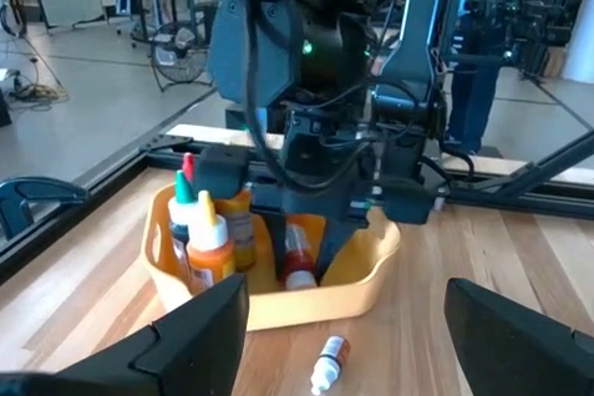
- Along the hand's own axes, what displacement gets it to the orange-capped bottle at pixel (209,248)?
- 9.0 cm to the left, 5.9 cm down, 17.3 cm forward
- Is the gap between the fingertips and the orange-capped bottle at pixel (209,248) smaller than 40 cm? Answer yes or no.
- Yes
